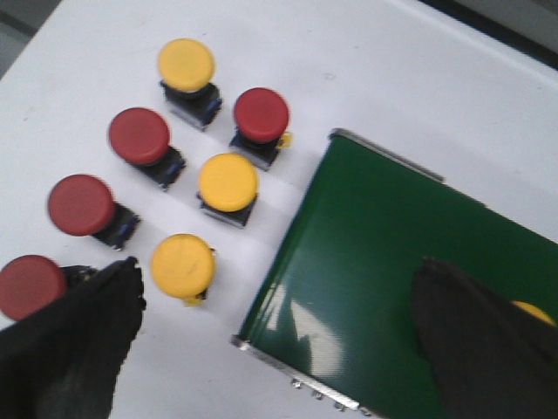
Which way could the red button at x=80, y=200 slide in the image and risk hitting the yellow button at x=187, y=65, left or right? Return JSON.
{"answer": "right"}

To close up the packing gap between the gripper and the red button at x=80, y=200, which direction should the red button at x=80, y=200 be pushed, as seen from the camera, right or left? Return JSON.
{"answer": "right"}

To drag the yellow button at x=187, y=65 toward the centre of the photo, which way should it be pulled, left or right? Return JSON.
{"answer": "right"}

